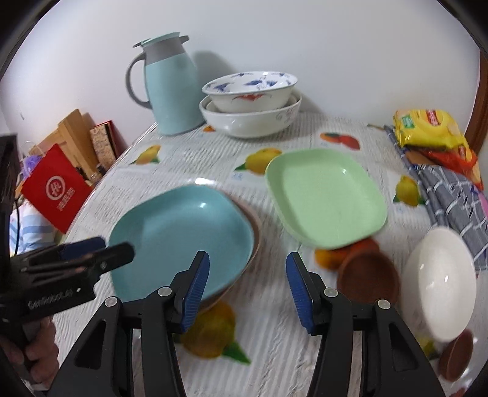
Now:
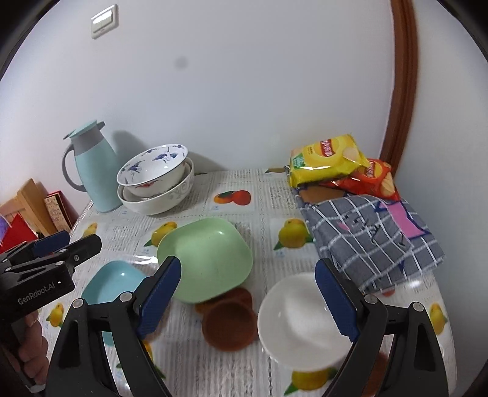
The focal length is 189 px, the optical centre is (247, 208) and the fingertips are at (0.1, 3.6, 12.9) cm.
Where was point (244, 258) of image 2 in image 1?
[376, 205]
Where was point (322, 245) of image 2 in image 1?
[438, 209]
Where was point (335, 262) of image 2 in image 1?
[454, 227]
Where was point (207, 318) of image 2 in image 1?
[343, 269]
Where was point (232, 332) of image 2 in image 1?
[370, 290]
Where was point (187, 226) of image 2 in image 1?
[299, 154]
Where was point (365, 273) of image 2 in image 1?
[478, 244]
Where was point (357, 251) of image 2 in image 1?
[470, 221]
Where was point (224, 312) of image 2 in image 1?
[362, 265]
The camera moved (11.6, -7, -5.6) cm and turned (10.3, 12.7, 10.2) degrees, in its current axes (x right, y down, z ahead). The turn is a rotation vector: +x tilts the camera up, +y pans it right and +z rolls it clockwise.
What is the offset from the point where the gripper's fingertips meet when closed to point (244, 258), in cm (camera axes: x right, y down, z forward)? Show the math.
In image 1: (376, 205)
Lens distortion: too large to triangulate
Depth by eye ≈ 29.8 cm
Right of the camera ≈ -0.5 cm
Down from the camera ≈ 8.1 cm
Offset = (right, down, depth) − fingertips = (-0.5, 8.1, 29.8) − (0.1, 3.6, 12.9) = (-0.6, 4.5, 16.9) cm
Would the fingertips close on that exact spot? no
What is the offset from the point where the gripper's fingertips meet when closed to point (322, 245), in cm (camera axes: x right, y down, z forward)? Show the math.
In image 1: (438, 209)
Lens distortion: too large to triangulate
Depth by eye ≈ 28.3 cm
Right of the camera ≈ 12.0 cm
Down from the camera ≈ 6.0 cm
Offset = (right, down, depth) − fingertips = (12.0, 6.0, 28.3) − (0.1, 3.6, 12.9) = (11.9, 2.4, 15.4) cm
Would the fingertips close on that exact spot? no
